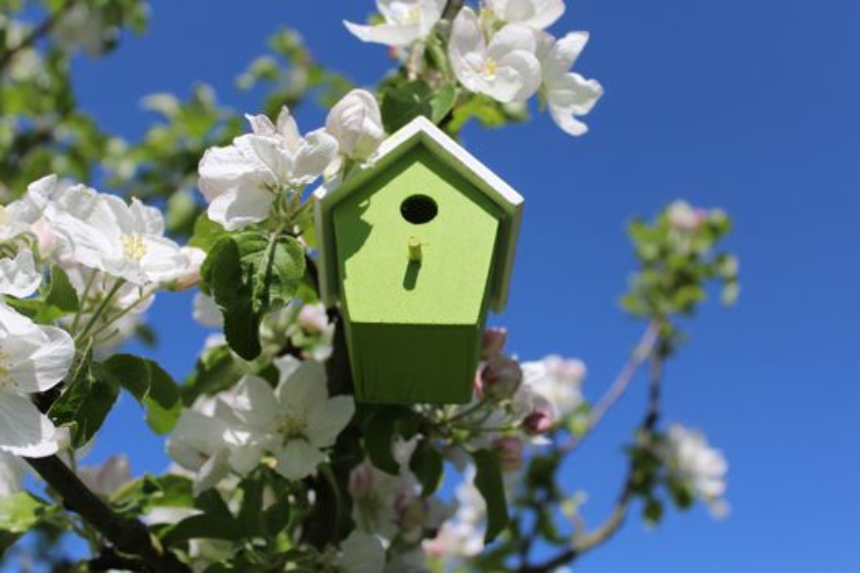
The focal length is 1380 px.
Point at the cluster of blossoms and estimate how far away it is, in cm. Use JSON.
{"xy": [262, 426], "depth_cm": 40.3}
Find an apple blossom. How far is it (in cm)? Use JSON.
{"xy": [117, 236], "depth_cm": 36.3}
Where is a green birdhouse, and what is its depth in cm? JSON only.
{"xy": [416, 266], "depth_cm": 36.8}
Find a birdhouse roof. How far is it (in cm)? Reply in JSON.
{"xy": [451, 159], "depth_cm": 38.3}
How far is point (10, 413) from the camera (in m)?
0.32
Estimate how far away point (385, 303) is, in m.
0.36
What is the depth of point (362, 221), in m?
0.38
